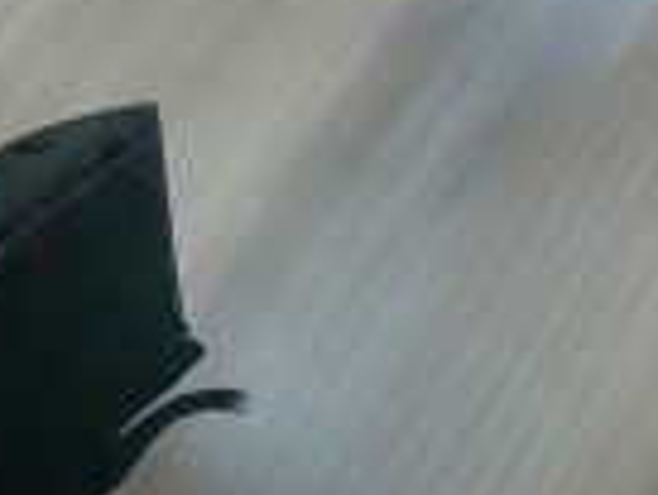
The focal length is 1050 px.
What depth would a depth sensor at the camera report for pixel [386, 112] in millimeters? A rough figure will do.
~210 mm
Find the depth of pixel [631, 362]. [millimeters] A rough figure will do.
~181 mm
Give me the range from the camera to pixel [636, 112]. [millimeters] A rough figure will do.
~193 mm
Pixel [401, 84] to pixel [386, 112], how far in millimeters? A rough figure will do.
~7 mm
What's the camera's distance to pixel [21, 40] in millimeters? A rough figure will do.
~245 mm
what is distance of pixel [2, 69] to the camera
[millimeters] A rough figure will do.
~244 mm
